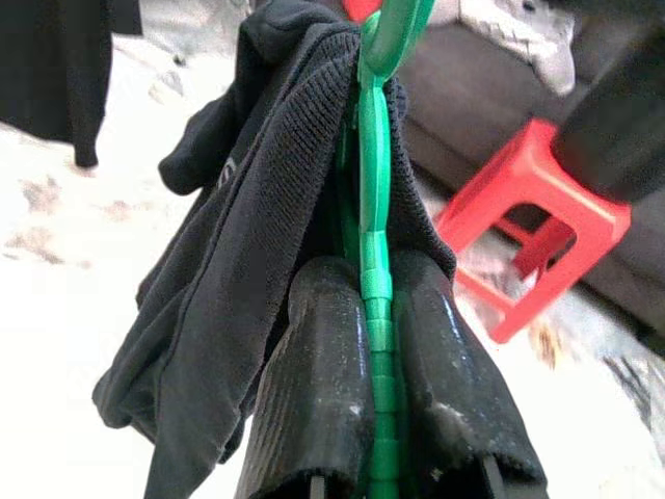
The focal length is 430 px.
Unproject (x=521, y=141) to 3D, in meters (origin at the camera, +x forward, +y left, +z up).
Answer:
(0.997, -0.437, 0.256)

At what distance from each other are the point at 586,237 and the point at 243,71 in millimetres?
879

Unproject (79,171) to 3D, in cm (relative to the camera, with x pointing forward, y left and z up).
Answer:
(96.0, 59.5, 18.0)

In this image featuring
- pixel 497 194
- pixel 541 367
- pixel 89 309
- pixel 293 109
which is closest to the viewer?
pixel 293 109

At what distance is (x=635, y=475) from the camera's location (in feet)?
3.44

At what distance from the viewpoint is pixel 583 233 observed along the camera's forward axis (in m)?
0.89

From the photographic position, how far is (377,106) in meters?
0.08

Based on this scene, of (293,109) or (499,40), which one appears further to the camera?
(499,40)

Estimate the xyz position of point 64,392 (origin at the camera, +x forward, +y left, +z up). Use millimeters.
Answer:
(698, 458, -240)

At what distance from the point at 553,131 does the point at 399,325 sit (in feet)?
3.69

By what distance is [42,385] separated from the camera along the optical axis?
2.273ft

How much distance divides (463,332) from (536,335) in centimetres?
130.8

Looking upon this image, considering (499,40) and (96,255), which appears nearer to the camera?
(96,255)

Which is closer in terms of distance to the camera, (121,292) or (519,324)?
(121,292)

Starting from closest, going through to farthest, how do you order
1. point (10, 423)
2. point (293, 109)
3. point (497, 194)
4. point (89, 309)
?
point (293, 109), point (10, 423), point (89, 309), point (497, 194)

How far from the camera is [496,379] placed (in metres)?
0.06

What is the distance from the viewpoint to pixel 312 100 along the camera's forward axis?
85mm

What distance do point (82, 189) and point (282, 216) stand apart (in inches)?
39.95

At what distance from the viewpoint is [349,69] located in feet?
0.28

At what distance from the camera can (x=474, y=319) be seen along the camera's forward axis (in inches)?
46.11

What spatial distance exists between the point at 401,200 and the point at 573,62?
1.15 m

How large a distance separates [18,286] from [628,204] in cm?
122.8

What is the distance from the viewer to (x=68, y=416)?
0.68 meters
